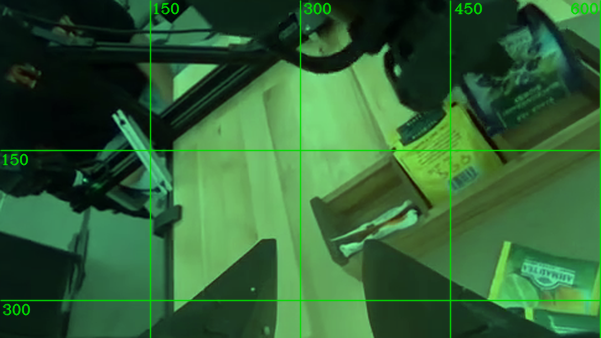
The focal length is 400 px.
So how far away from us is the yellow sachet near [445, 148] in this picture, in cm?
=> 33.9 cm.
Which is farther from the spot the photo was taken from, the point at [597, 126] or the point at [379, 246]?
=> The point at [597, 126].
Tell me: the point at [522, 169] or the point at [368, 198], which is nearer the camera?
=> The point at [522, 169].
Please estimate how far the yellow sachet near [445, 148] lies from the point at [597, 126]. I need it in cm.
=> 10.2 cm.
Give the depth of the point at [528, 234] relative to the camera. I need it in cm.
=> 31.4 cm.
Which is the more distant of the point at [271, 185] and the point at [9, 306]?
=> The point at [9, 306].
